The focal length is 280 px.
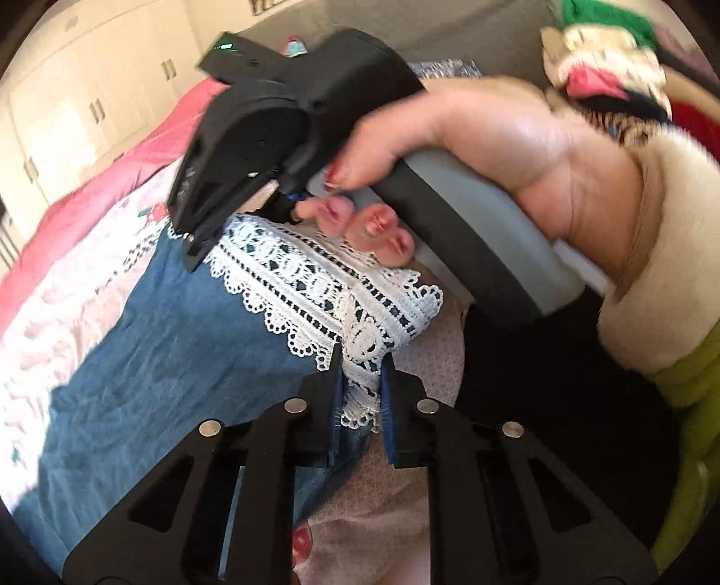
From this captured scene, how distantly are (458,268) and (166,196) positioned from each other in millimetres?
490

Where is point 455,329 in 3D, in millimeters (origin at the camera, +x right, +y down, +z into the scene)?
(55, 24, 149)

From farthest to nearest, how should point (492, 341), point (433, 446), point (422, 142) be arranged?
point (492, 341) → point (422, 142) → point (433, 446)

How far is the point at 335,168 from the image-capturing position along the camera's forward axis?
0.098m

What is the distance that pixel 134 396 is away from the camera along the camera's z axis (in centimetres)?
12.0

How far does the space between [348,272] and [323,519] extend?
0.418 feet

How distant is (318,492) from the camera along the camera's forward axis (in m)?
0.094

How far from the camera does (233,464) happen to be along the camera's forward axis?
0.064 metres

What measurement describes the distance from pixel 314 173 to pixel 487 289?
0.083 meters

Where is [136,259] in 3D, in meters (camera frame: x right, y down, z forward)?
(-0.289, -0.036, 0.271)

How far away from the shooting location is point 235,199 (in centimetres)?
11.9

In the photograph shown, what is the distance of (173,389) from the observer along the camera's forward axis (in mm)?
121

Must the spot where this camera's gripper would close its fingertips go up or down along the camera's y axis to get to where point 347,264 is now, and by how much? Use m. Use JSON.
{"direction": "up", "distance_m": 0.046}

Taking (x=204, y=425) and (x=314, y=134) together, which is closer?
(x=204, y=425)

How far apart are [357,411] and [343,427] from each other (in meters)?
0.010

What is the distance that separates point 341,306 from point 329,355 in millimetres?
24

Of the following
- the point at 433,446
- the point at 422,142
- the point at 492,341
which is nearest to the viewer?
the point at 433,446

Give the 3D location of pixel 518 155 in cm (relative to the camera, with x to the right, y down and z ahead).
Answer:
(5.2, -4.3, 7.3)

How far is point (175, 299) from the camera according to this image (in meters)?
0.165

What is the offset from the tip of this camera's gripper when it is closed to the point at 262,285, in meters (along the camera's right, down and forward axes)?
(-0.054, -0.036, 0.017)

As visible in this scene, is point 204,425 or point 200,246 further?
point 200,246

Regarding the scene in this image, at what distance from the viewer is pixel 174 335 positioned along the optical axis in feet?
0.480

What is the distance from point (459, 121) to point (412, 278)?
0.069 meters

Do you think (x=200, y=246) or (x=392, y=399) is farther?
(x=200, y=246)

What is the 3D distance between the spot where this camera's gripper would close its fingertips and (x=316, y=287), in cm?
4.2

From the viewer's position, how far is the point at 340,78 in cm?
6.7

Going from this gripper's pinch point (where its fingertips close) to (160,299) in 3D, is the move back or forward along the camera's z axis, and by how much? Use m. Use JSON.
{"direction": "forward", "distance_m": 0.039}
